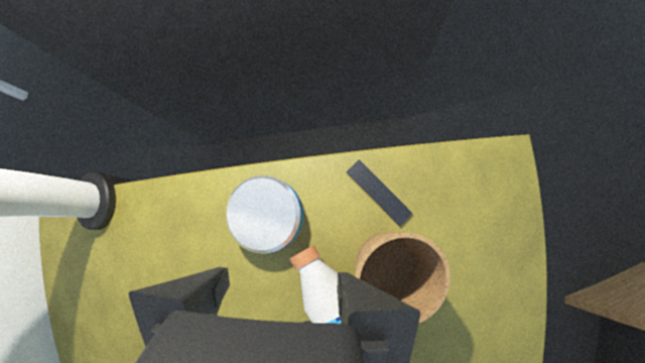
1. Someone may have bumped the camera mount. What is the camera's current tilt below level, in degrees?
81
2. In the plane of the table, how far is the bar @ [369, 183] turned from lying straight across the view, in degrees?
46
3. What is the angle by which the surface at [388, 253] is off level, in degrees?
0
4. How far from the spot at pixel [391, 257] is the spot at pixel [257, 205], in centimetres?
15.8
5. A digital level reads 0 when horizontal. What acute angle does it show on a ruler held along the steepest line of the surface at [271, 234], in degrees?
0
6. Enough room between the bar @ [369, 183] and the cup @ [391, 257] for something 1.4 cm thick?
No
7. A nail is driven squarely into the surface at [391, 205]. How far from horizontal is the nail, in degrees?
90
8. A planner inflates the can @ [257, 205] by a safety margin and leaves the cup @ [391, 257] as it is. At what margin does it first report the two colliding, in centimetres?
6.9
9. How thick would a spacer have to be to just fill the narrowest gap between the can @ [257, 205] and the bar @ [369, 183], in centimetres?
6.1
